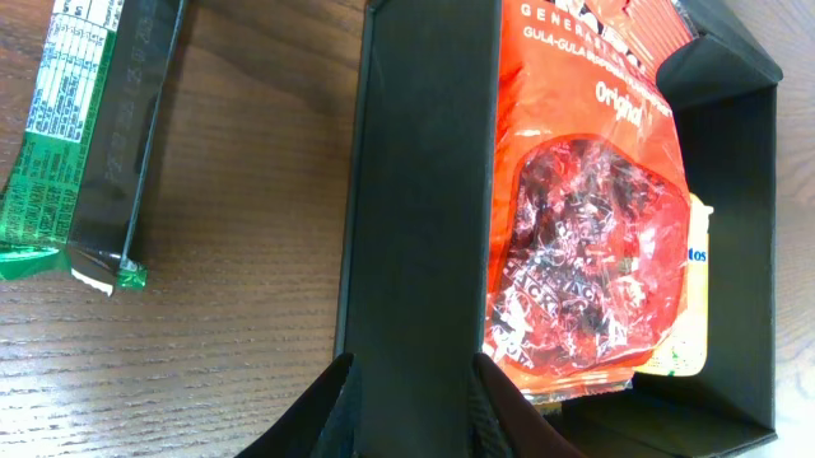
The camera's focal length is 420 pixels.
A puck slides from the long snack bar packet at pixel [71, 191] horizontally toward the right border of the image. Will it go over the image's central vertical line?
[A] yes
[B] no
[A]
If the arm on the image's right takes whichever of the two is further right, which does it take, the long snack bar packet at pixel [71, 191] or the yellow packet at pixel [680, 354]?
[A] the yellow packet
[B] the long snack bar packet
[A]
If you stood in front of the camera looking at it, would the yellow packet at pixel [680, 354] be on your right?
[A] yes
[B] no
[B]
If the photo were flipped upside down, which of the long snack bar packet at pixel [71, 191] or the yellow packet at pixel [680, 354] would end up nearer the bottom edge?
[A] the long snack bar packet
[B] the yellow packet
[A]
